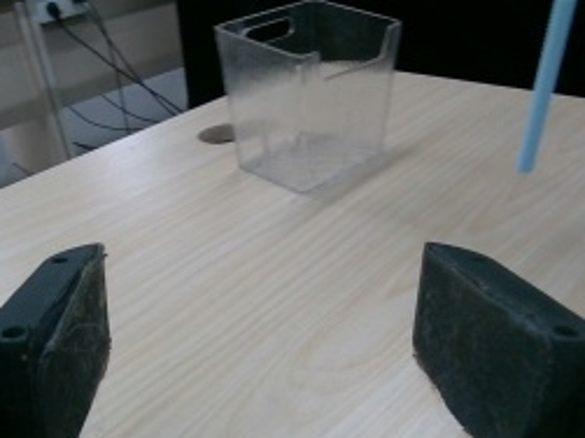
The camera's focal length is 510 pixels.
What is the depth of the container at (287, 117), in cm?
38.5
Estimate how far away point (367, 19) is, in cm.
38.6
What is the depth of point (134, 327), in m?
0.282
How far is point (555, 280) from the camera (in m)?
0.279
